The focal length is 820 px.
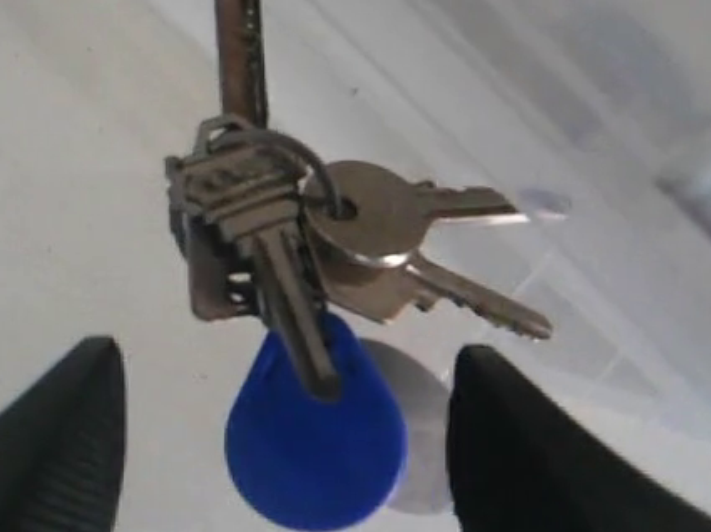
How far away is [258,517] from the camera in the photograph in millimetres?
238

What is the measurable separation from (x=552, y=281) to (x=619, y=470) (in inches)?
6.74

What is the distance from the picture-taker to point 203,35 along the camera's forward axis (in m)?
0.230

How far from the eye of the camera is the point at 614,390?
10.54 inches

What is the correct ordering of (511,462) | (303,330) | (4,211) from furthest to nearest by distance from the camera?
(4,211) > (303,330) > (511,462)

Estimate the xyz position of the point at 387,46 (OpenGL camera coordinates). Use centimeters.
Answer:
(1.0, 6.6, -24.3)

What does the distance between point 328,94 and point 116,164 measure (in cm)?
6.4

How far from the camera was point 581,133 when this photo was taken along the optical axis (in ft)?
0.860

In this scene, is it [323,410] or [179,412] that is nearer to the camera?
[323,410]

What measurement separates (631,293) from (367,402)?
157mm

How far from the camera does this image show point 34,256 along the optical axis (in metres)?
0.219

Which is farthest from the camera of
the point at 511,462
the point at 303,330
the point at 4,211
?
the point at 4,211

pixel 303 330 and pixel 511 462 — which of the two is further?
pixel 303 330

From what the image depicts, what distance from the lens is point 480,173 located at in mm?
251

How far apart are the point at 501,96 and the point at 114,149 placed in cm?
11.7

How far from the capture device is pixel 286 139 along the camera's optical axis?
131mm

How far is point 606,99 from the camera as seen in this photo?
26.5 centimetres

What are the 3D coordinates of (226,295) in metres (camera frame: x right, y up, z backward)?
(-0.020, -0.005, -0.129)

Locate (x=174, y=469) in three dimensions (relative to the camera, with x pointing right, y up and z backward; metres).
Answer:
(-0.050, -0.055, -0.231)

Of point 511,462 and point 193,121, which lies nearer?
point 511,462

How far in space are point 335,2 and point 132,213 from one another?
86 mm

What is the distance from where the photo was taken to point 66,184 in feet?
0.726

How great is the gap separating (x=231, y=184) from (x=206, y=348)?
0.114 m
